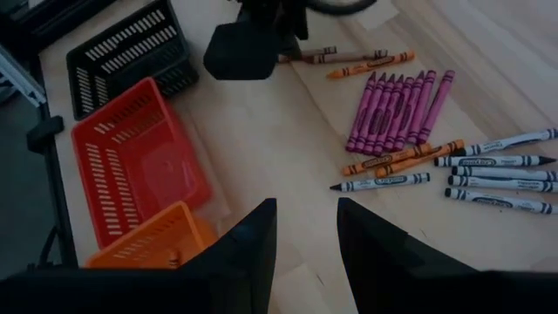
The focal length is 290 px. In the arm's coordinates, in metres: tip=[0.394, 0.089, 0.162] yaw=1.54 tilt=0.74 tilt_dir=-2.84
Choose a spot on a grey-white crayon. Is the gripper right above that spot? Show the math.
Grey-white crayon: pixel (534, 206)
Going straight down, the gripper lands at: (343, 235)
Gap right in the image ~ 0.154 m
Gap up in the image ~ 0.021 m
Image right, in the arm's axes = (cos(yaw), sin(yaw)) = (cos(1.54), sin(1.54)) = (0.031, 1.000)
Image up, in the arm's axes = (-sin(yaw), cos(yaw)) = (-1.000, 0.031)
Move = gap right * image right + gap up * image up = 0.154 * (0.031, 1.000) + 0.021 * (-1.000, 0.031) = (-0.016, 0.155) m
Goal = tip + move = (0.394, 0.089) + (-0.016, 0.155) = (0.378, 0.244) m
Length of the move = sqrt((-0.016)**2 + 0.155**2) = 0.156 m
Lined up (within 0.02 m)? 0.156 >= 0.02, so no
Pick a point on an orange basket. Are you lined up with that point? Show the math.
Orange basket: pixel (173, 236)
Going straight down, the gripper lands at: (343, 235)
Gap right in the image ~ -0.168 m
Gap up in the image ~ -0.001 m
Image right, in the arm's axes = (cos(yaw), sin(yaw)) = (cos(1.54), sin(1.54)) = (0.031, 1.000)
Image up, in the arm's axes = (-sin(yaw), cos(yaw)) = (-1.000, 0.031)
Move = gap right * image right + gap up * image up = -0.168 * (0.031, 1.000) + (-0.001) * (-1.000, 0.031) = (-0.004, -0.168) m
Goal = tip + move = (0.394, 0.089) + (-0.004, -0.168) = (0.390, -0.079) m
Length of the move = sqrt((-0.004)**2 + (-0.168)**2) = 0.168 m
Lined up (within 0.02 m)? 0.168 >= 0.02, so no
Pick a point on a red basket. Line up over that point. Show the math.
Red basket: pixel (140, 169)
Going straight down, the gripper lands at: (343, 235)
Gap right in the image ~ -0.236 m
Gap up in the image ~ 0.079 m
Image right, in the arm's axes = (cos(yaw), sin(yaw)) = (cos(1.54), sin(1.54)) = (0.031, 1.000)
Image up, in the arm's axes = (-sin(yaw), cos(yaw)) = (-1.000, 0.031)
Move = gap right * image right + gap up * image up = -0.236 * (0.031, 1.000) + 0.079 * (-1.000, 0.031) = (-0.086, -0.234) m
Goal = tip + move = (0.394, 0.089) + (-0.086, -0.234) = (0.308, -0.145) m
Length of the move = sqrt((-0.086)**2 + (-0.234)**2) = 0.249 m
Lined up before the move (within 0.02 m)? 0.249 >= 0.02, so no
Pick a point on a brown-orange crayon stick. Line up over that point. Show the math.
Brown-orange crayon stick: pixel (445, 149)
Going straight down, the gripper lands at: (343, 235)
Gap right in the image ~ 0.097 m
Gap up in the image ~ 0.075 m
Image right, in the arm's axes = (cos(yaw), sin(yaw)) = (cos(1.54), sin(1.54)) = (0.031, 1.000)
Image up, in the arm's axes = (-sin(yaw), cos(yaw)) = (-1.000, 0.031)
Move = gap right * image right + gap up * image up = 0.097 * (0.031, 1.000) + 0.075 * (-1.000, 0.031) = (-0.072, 0.099) m
Goal = tip + move = (0.394, 0.089) + (-0.072, 0.099) = (0.322, 0.188) m
Length of the move = sqrt((-0.072)**2 + 0.099**2) = 0.122 m
Lined up before the move (within 0.02 m)? 0.122 >= 0.02, so no
